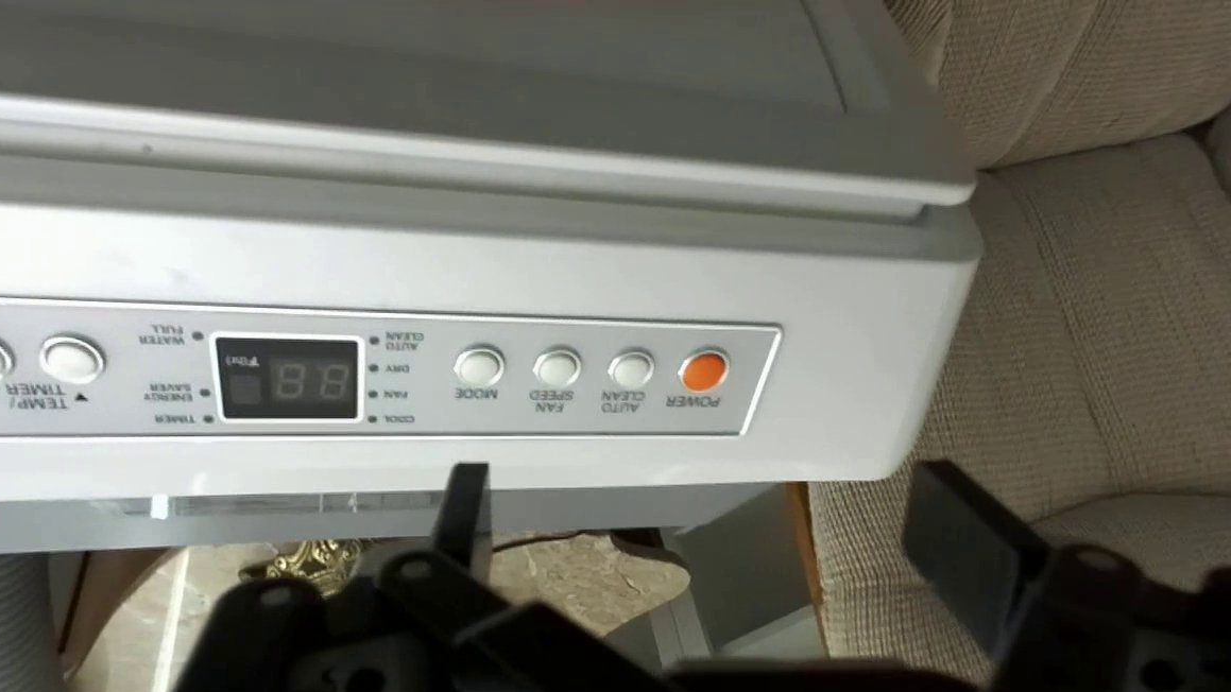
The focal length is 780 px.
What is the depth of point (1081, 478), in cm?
63.6
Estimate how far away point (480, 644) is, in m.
0.091
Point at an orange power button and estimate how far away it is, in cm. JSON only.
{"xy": [704, 367], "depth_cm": 26.4}
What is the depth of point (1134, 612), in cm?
10.2
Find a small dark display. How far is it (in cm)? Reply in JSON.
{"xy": [289, 378], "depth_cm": 23.4}
